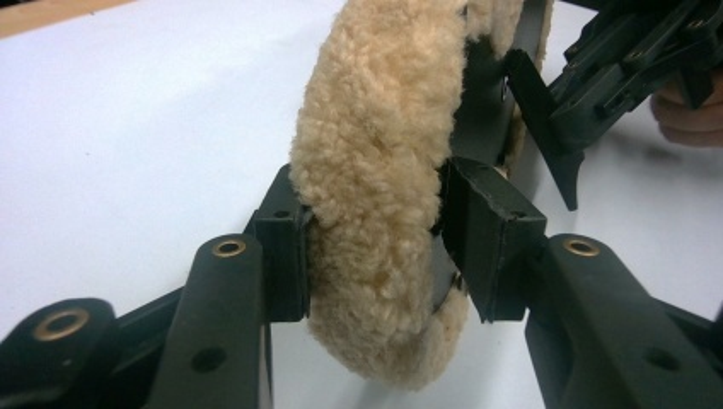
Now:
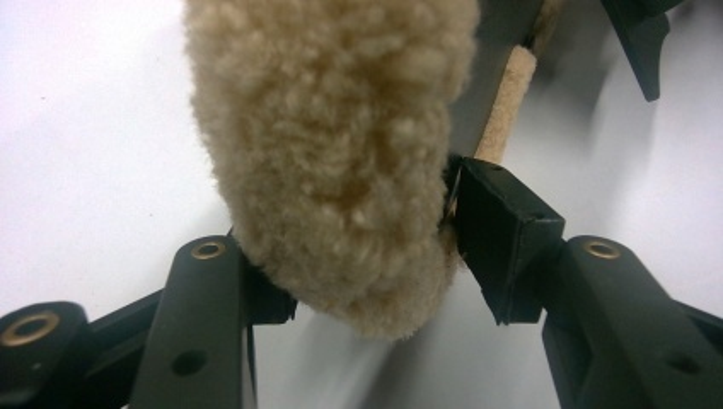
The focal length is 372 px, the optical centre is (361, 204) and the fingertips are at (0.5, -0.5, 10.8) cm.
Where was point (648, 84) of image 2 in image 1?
[569, 198]
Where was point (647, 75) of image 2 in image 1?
[568, 192]
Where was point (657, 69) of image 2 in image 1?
[575, 188]
